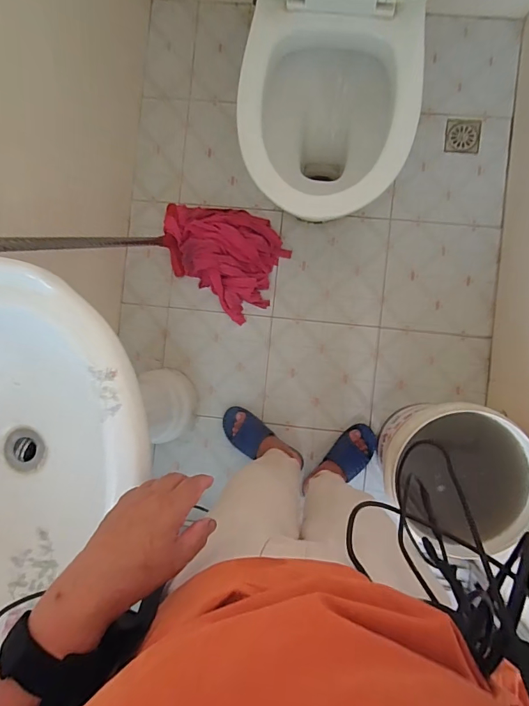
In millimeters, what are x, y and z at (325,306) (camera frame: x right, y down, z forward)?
(172, -129, 1191)

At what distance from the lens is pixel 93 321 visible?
0.47 metres

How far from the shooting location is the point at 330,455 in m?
1.13

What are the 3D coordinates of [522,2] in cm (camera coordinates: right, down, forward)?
(67.6, -91.6, 110.5)

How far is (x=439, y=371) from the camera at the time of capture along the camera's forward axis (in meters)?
1.17

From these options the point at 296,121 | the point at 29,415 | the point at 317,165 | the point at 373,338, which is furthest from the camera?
the point at 373,338

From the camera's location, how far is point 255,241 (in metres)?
1.17

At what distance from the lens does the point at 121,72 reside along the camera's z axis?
3.744 ft

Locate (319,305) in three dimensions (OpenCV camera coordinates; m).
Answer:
(0.156, -0.133, 1.193)

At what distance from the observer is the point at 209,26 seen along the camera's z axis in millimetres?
1242

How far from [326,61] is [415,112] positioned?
23.5 cm

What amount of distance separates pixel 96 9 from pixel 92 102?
0.20 meters

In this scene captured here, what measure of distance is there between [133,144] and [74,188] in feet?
0.93

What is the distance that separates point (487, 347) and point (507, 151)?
54.4 centimetres

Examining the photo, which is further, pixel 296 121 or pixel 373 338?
pixel 373 338

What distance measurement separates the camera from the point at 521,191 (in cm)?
106.1

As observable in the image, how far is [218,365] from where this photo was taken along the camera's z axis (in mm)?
1200

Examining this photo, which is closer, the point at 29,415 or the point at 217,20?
the point at 29,415

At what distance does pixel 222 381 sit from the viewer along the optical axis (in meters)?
1.20

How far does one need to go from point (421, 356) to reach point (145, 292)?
31.50 inches

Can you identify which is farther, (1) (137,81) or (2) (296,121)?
(1) (137,81)

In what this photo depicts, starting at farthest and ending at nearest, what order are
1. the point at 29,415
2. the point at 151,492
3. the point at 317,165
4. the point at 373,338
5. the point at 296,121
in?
the point at 373,338
the point at 317,165
the point at 296,121
the point at 29,415
the point at 151,492

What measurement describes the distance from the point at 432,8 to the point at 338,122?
1.755 ft
